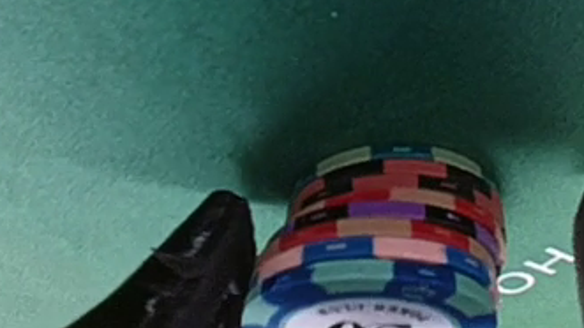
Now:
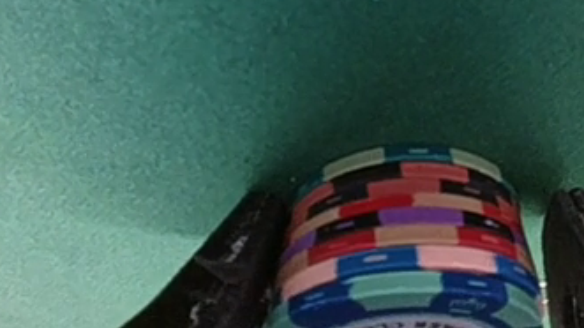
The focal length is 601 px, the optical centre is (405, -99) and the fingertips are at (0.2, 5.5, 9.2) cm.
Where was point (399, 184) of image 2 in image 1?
[380, 179]
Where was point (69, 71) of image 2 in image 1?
[70, 76]
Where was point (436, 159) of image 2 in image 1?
[417, 157]
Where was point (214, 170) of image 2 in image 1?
[201, 163]
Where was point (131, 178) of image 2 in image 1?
[129, 170]
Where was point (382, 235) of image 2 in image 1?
[343, 226]
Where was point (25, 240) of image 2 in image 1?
[37, 226]
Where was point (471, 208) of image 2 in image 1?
[438, 203]
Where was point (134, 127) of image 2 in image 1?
[130, 125]
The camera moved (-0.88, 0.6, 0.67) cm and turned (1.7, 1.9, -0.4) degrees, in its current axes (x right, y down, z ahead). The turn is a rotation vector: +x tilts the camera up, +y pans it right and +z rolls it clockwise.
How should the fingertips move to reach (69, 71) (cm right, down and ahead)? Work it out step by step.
Same point in image 1: (70, 76)
Lens distortion: too large to triangulate
Depth ~ 7.7 cm
Right of the camera ~ -5.0 cm
Down from the camera ~ 2.5 cm
From the fingertips = (right, down, depth) - fingertips = (-5.0, 2.5, 7.7) - (0.2, 5.5, 9.2) = (-5.2, -3.0, -1.5) cm
Is that point where the fingertips would close? no
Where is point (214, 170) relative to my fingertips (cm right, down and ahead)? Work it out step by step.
Same point in image 1: (201, 163)
Lens distortion: too large to triangulate
Depth ~ 8.6 cm
Right of the camera ~ -3.1 cm
Down from the camera ~ 4.3 cm
From the fingertips = (right, down, depth) - fingertips = (-3.1, 4.3, 8.6) - (0.2, 5.5, 9.2) = (-3.3, -1.2, -0.6) cm
Is that point where the fingertips would close? maybe
